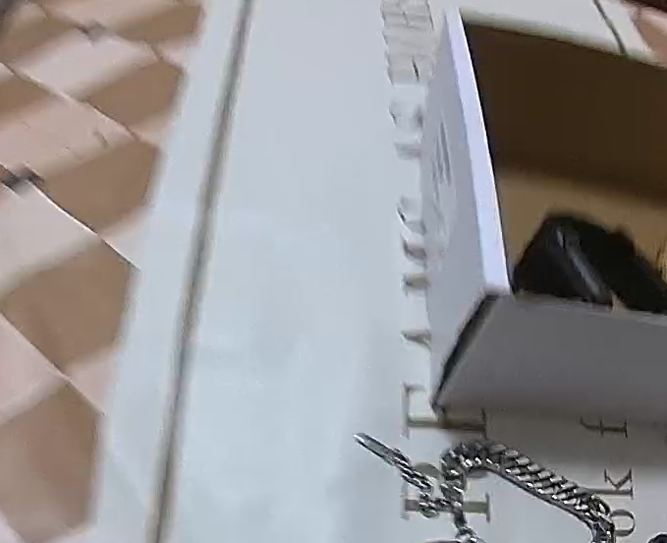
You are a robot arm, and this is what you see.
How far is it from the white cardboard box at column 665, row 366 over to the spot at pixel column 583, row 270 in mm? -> About 43 millimeters.
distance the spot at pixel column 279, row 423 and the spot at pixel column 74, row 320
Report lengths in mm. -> About 83 millimeters.
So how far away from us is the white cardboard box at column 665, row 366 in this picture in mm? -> About 153 millimeters.
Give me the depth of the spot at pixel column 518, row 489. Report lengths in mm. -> About 176 millimeters.
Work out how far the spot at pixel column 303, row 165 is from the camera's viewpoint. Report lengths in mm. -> About 245 millimeters.
